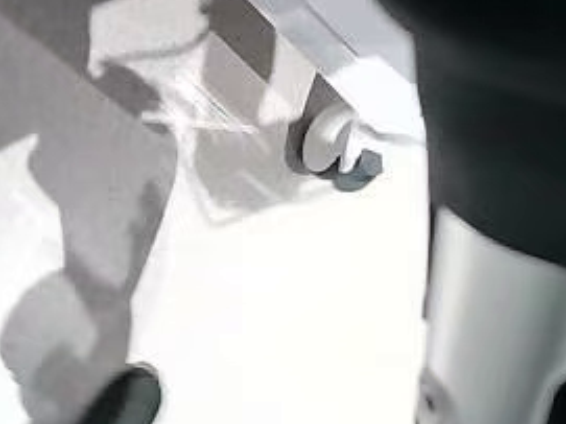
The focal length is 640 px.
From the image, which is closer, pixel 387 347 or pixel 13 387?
pixel 13 387

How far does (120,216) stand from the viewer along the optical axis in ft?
2.298

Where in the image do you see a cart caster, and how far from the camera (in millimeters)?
(326, 147), 746 millimeters

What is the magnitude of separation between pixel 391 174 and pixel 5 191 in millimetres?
518

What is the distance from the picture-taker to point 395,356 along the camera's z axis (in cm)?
92.5

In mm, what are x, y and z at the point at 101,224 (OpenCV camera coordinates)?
(-202, 12, 690)

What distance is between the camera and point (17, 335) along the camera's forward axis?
650mm

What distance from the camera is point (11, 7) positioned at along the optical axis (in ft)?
2.021

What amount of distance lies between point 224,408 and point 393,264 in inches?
12.11

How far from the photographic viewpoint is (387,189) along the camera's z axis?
0.909 metres

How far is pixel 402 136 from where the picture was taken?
2.179 feet

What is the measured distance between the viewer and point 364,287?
2.928 ft

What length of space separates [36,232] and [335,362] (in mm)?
426

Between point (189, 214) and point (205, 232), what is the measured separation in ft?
0.104

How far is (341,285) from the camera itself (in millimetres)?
871

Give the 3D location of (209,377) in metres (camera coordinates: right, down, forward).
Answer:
(-0.090, 0.190, 0.769)
